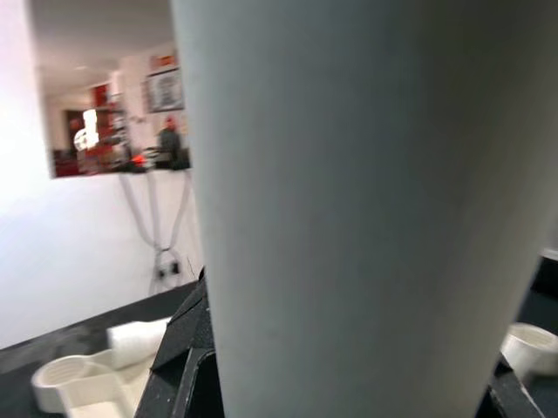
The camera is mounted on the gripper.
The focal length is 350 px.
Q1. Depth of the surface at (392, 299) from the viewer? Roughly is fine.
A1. About 5 cm.

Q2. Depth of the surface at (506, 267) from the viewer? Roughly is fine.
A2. About 5 cm.

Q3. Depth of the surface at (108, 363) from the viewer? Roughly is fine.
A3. About 42 cm.

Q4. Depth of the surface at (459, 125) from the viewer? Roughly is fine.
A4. About 5 cm.

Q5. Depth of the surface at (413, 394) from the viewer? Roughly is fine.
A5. About 6 cm.

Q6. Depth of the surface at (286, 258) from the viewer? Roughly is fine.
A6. About 6 cm.

